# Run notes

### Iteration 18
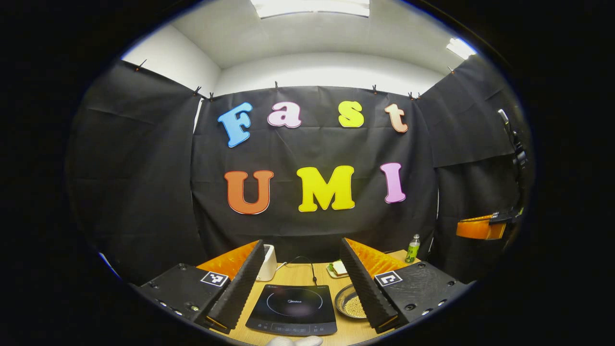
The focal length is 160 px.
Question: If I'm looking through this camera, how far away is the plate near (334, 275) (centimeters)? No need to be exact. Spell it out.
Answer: fifty-seven centimetres

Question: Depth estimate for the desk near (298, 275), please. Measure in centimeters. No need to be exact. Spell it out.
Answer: sixty centimetres


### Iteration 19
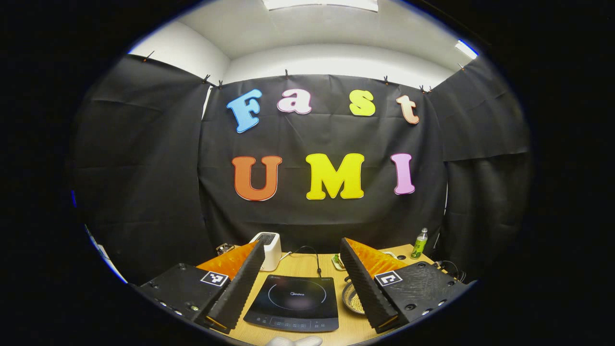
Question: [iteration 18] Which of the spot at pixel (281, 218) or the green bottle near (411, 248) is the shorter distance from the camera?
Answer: the green bottle near (411, 248)


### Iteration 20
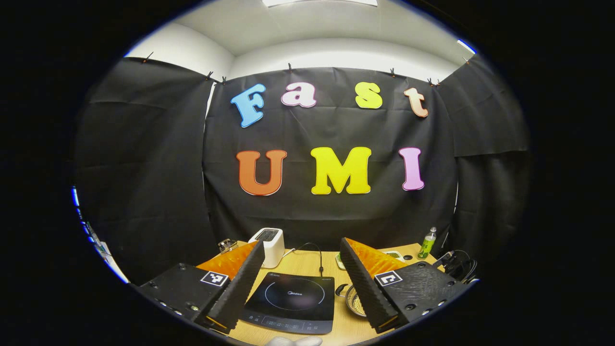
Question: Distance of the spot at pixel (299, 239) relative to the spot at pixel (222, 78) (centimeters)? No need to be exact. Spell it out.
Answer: one hundred fifty-three centimetres

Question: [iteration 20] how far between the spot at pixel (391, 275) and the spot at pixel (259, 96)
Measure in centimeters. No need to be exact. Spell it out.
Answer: one hundred seven centimetres

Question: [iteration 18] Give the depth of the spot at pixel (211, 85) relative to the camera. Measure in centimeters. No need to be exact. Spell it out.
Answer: one hundred fourteen centimetres

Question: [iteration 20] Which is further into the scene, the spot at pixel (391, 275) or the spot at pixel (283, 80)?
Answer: the spot at pixel (283, 80)

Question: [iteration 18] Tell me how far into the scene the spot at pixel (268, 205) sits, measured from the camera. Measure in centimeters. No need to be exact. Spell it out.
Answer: eighty-three centimetres

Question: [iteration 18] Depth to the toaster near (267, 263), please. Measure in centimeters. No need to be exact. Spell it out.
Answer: fifty-four centimetres

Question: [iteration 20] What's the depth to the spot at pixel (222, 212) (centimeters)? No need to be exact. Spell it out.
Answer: eighty-six centimetres

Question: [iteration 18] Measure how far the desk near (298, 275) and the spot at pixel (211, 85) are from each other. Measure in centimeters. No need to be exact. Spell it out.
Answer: one hundred ninety-nine centimetres

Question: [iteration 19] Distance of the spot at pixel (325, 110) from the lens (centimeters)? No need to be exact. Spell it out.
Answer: eighty-four centimetres

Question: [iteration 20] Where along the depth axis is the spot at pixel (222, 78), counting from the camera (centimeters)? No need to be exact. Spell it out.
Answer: ninety-one centimetres

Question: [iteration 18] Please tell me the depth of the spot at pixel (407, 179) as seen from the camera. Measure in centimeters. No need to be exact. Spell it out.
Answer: eighty-six centimetres

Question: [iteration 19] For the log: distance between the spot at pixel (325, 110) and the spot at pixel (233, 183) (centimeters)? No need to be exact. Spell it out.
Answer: seventy-four centimetres

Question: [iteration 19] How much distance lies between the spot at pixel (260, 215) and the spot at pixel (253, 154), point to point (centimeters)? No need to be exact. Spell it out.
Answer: forty centimetres

